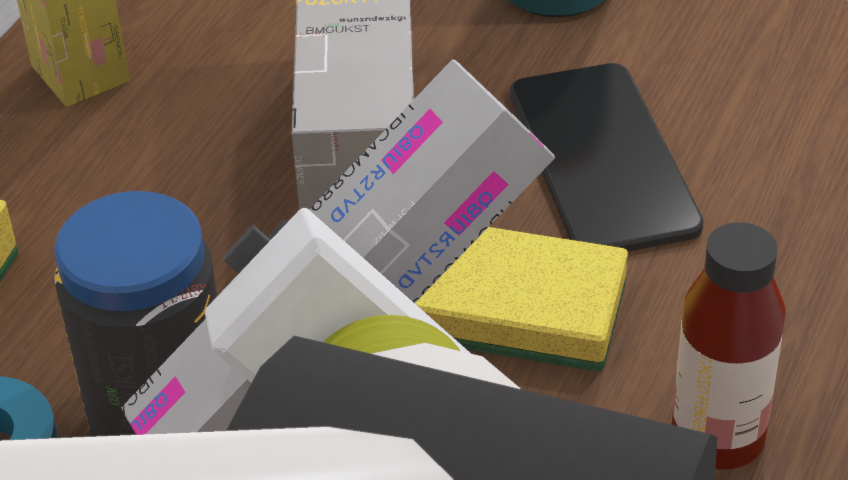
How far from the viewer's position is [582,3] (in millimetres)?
1103

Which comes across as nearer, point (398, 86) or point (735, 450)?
point (735, 450)

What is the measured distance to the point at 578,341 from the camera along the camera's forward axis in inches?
35.26

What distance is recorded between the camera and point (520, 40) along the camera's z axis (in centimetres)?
109.9

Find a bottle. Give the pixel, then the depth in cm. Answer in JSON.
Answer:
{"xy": [731, 344], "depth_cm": 80.3}

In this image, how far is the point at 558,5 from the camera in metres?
1.101

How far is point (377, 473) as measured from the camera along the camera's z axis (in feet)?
1.432

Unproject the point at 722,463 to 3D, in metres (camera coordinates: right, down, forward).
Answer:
(0.138, 0.104, 0.859)

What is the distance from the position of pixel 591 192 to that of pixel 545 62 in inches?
4.87

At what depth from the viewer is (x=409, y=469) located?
0.445 m

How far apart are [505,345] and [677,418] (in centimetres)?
9.8

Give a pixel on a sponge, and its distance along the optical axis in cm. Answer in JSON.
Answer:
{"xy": [532, 298], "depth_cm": 91.1}

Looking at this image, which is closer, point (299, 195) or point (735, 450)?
point (735, 450)

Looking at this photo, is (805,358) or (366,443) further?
(805,358)

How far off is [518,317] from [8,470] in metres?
0.546

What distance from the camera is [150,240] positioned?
0.809 meters

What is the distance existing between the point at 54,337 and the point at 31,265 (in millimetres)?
56

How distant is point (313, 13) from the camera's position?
0.972 metres

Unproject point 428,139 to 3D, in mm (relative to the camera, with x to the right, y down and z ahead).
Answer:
(2, -39, 713)
